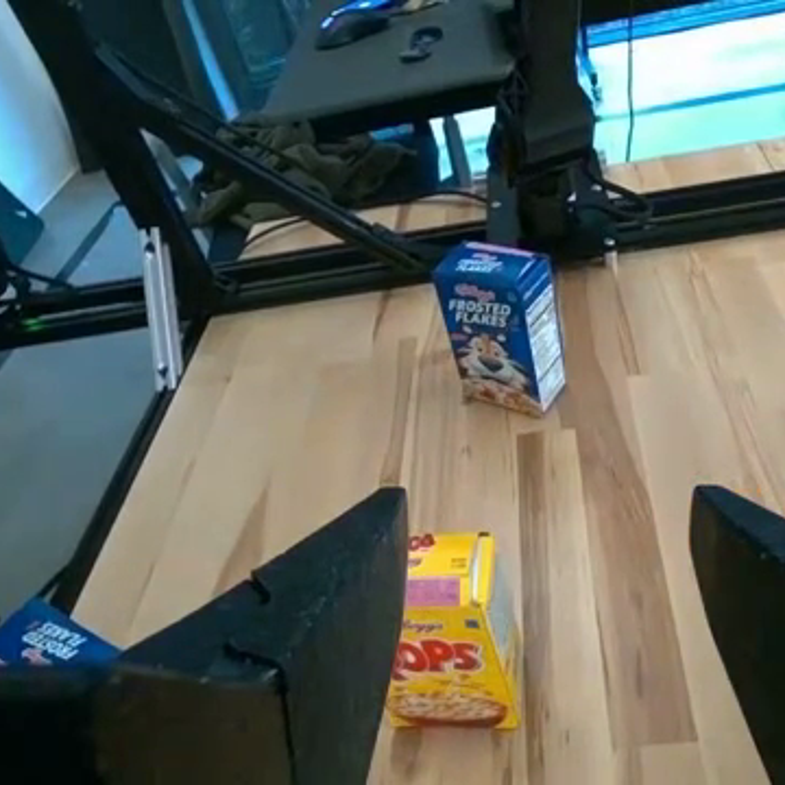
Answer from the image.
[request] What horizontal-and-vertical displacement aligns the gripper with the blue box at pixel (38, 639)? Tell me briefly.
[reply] 0.220 m to the left and 0.164 m down.
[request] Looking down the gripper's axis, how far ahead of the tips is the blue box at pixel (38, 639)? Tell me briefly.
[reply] 0.166 m.
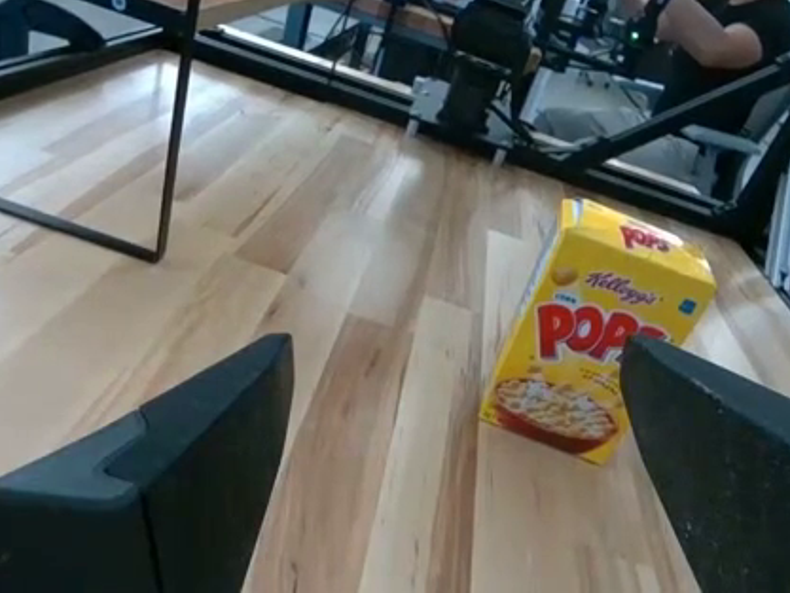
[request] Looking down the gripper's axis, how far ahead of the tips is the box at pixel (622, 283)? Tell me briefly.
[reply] 0.167 m.
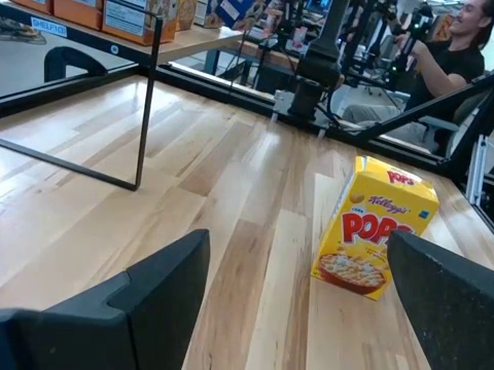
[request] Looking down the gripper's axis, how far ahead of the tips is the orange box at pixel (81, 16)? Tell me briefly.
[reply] 0.240 m.
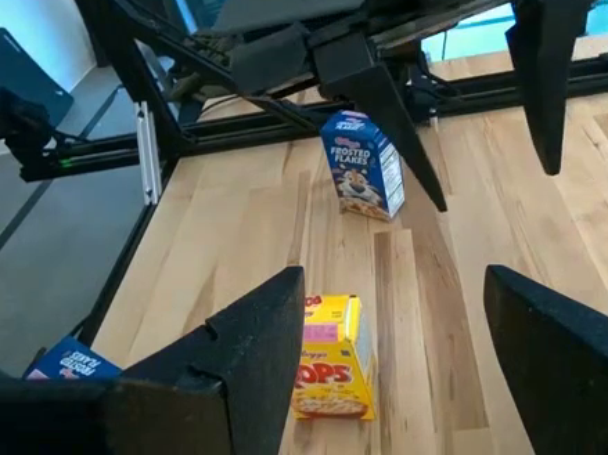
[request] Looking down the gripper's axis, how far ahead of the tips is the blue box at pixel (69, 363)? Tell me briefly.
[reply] 0.166 m.
